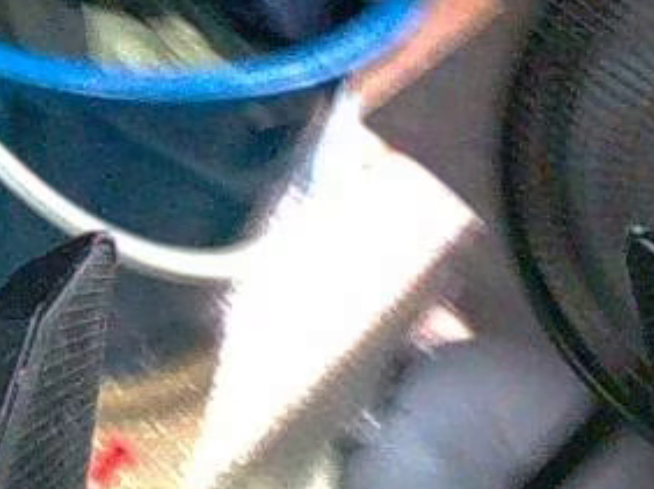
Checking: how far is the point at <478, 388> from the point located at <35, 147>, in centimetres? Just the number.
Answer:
64.4
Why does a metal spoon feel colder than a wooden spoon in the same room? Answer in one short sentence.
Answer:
Metal conducts heat away from your hand faster than wood does.
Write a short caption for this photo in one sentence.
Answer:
A blurry, glare-filled close-up of a cluttered scene with colourful curved shapes.
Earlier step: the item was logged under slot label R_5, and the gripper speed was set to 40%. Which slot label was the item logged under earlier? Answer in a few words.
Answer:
Slot label R_5
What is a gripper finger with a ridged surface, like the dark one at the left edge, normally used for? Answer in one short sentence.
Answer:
It is used to grasp and hold objects without letting them slip.
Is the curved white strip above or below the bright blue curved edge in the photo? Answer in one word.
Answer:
Below
